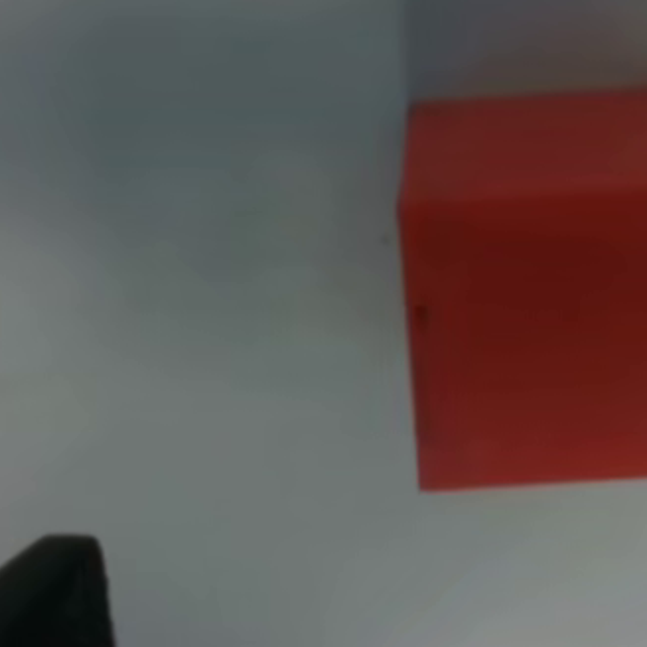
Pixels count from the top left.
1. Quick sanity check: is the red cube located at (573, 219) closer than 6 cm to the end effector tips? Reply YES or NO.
YES
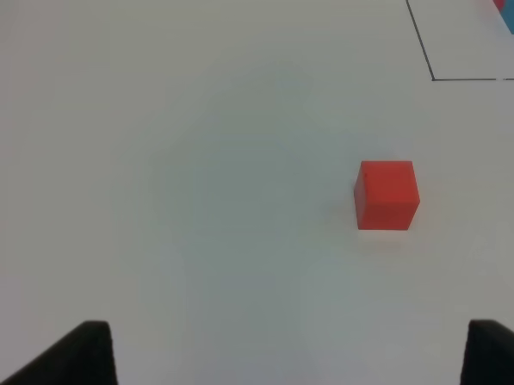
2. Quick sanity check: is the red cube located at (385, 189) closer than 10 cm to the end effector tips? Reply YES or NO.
NO
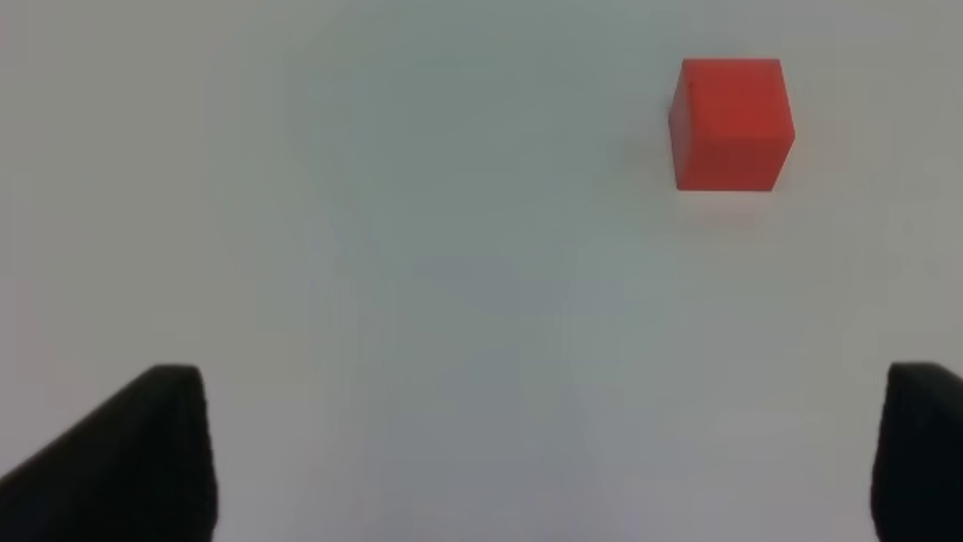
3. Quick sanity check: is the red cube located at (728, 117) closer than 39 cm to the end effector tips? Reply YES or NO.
YES
